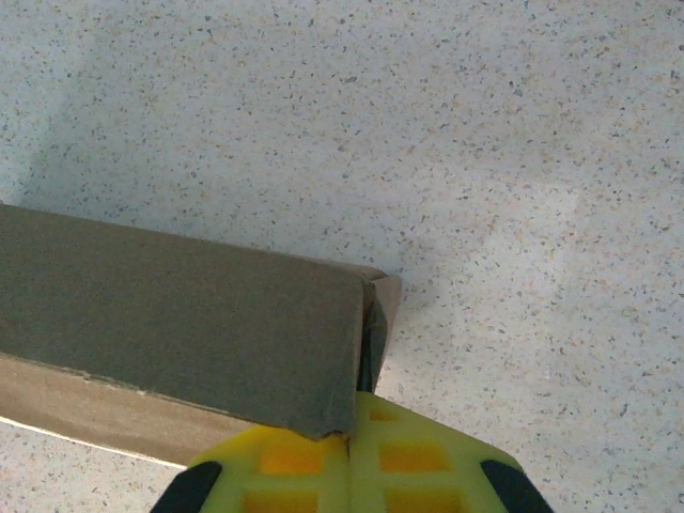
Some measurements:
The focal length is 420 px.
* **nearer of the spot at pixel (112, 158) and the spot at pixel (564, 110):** The spot at pixel (564, 110)
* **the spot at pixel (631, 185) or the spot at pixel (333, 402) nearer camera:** The spot at pixel (333, 402)
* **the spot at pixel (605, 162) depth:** 9.4 in
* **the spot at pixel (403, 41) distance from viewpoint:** 10.2 in
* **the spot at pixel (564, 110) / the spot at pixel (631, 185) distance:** 2.3 in
